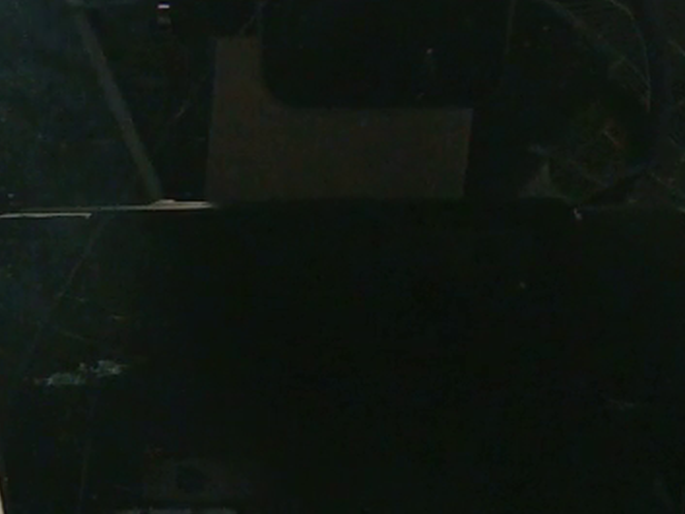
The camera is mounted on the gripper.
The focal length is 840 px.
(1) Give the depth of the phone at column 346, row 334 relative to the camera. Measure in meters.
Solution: 0.078 m
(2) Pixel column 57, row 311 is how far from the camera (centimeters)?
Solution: 7.5 cm
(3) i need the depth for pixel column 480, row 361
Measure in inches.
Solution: 3.1 in
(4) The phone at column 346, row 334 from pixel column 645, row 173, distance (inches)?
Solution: 1.2 in
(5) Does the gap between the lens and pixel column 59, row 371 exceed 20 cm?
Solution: No
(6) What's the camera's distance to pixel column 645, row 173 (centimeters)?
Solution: 7.4 cm
